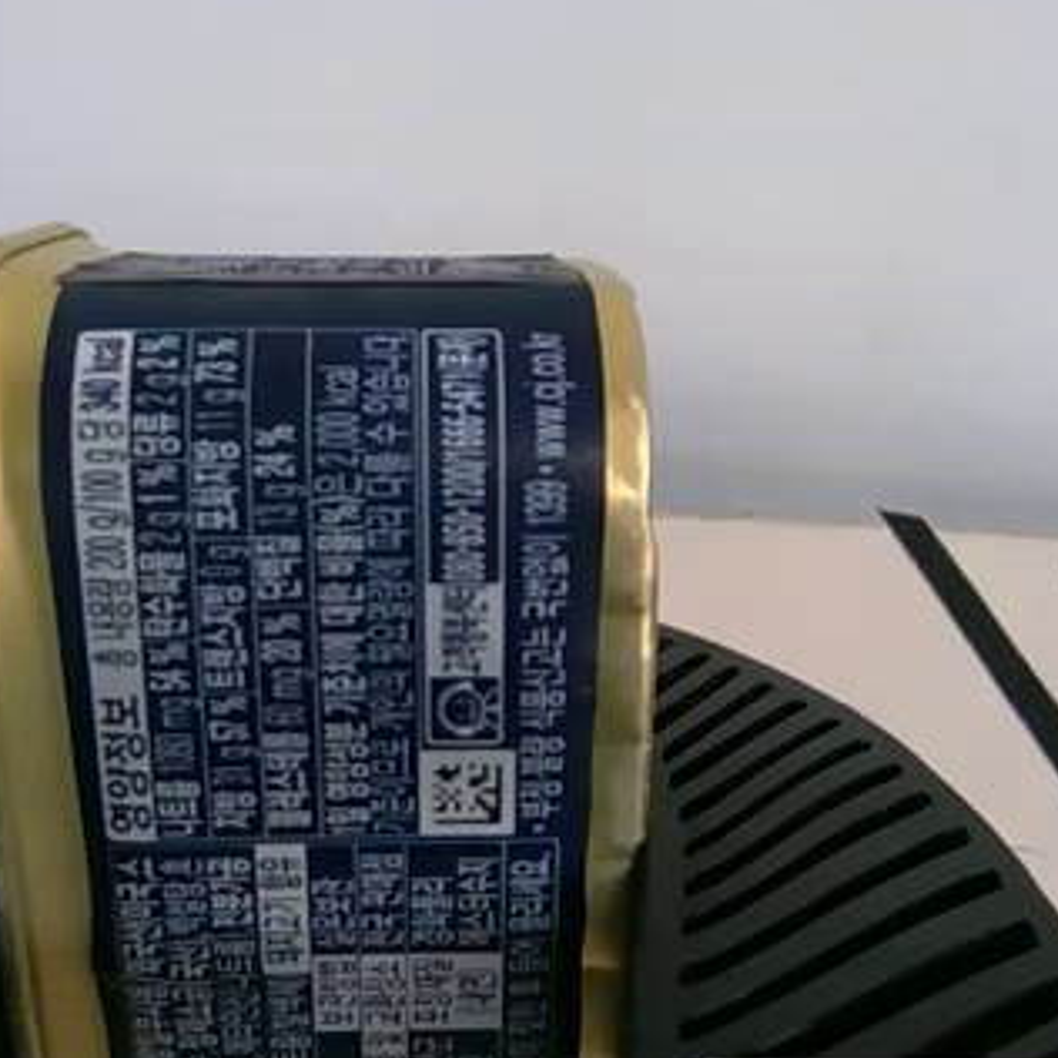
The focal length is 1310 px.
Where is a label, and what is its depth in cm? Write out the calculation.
Position in the image: (323, 480)
Edge pixels: (78, 773), (587, 773)
Apparent size = 587 - 78 = 509 px
Physical size: about 3.6 cm
Depth = focal length * physical size / apparent size = 1310 * 3.6 / 509 = 9.3 cm
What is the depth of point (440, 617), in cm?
8.9
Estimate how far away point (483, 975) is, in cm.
9.8
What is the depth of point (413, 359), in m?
0.09
